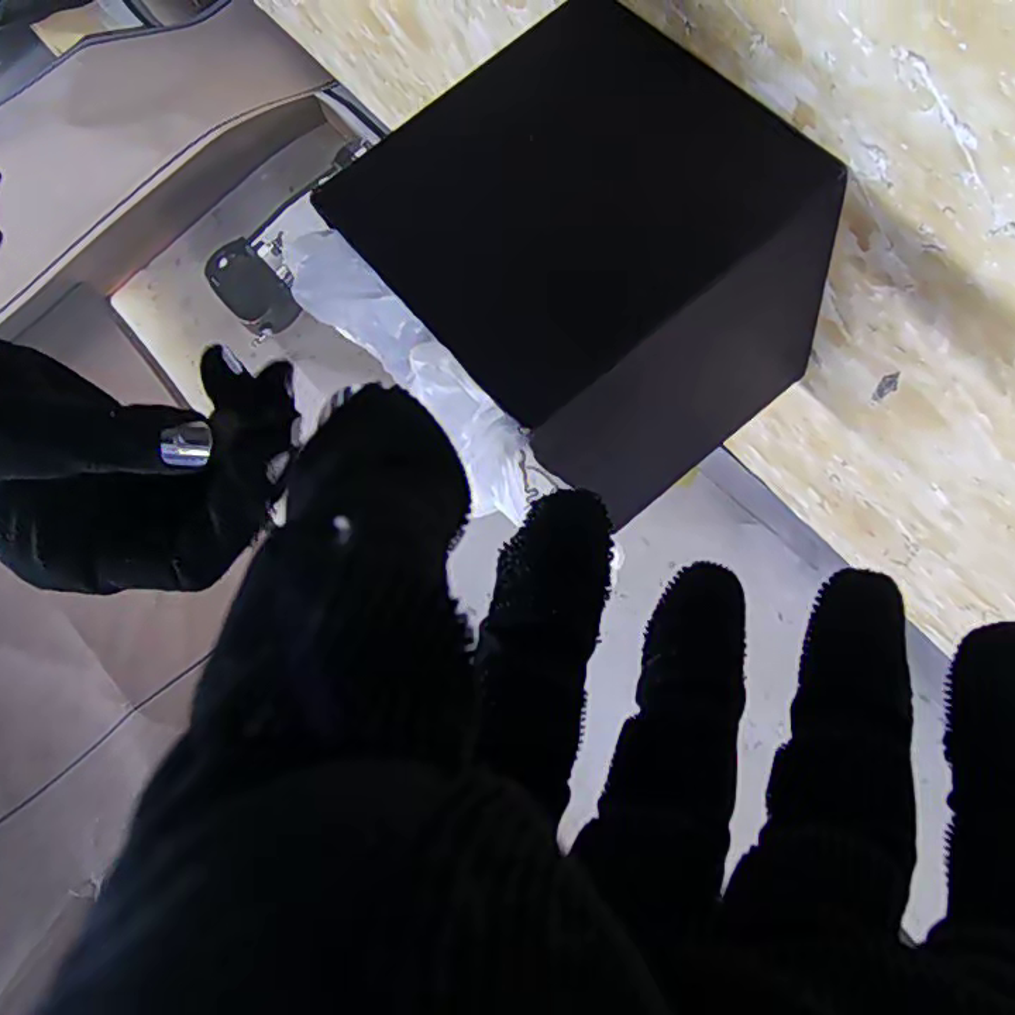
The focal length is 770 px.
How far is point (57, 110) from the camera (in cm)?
83.2
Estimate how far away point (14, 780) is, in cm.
57.6
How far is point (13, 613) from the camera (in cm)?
65.2
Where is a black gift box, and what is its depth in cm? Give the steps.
Pixel: (588, 213)
Opposite edges: (464, 367), (758, 106)
Span in the image = √((758 - 464)² + (367 - 106)²) = 393 px
Real span ≈ 14.4 cm
Distance from the camera = focal length × real span / span in the image = 770 × 14.4 / 393 = 28.2 cm
